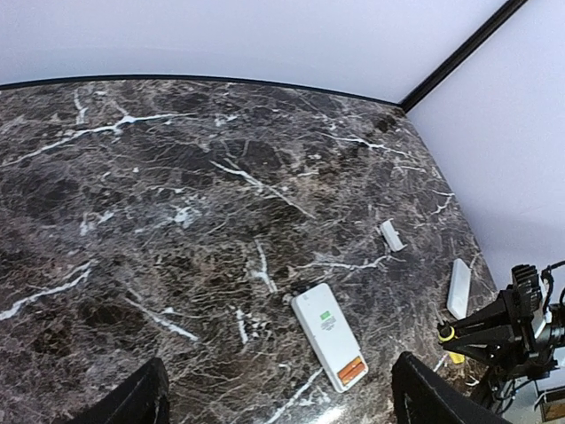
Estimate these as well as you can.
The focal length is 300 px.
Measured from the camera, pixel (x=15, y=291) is 211 millimetres away.
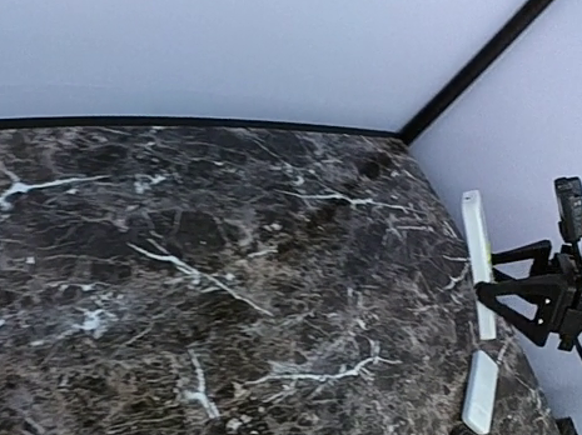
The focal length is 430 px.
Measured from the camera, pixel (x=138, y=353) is 355 millimetres away.
